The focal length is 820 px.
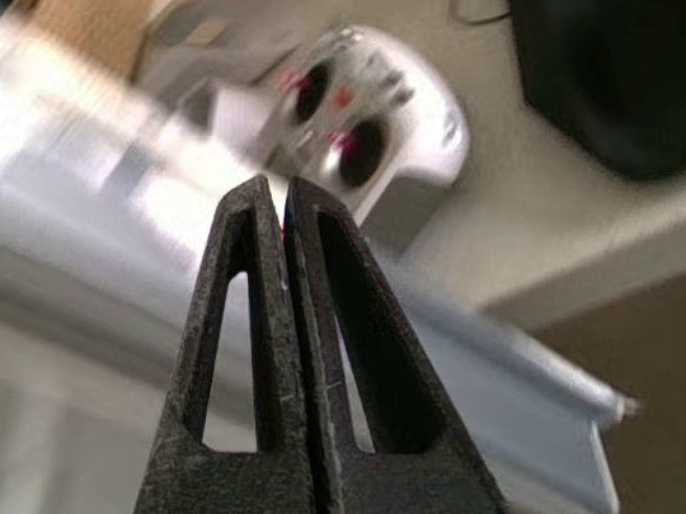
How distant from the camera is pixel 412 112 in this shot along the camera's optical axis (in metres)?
0.491

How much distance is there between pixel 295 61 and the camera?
0.717 meters

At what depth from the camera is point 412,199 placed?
0.483 m

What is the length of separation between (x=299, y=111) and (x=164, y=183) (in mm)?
310

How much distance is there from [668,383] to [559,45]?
913 mm

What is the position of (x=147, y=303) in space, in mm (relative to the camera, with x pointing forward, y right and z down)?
(277, -67, 16)

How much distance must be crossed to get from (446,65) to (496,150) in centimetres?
10.0

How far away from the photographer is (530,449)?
1.291 feet

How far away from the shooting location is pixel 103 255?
26.6 centimetres

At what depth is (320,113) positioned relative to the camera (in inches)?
22.13

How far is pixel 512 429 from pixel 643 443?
95.1 centimetres

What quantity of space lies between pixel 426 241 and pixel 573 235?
9.9 cm

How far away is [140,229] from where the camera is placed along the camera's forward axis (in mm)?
279

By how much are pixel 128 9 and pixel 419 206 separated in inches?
26.60

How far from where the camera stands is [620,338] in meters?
1.354

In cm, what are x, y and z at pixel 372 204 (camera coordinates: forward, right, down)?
(48.3, 1.5, -3.1)

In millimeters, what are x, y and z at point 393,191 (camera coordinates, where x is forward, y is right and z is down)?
(478, 26, -38)

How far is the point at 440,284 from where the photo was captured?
493 millimetres

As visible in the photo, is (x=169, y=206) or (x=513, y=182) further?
(x=513, y=182)
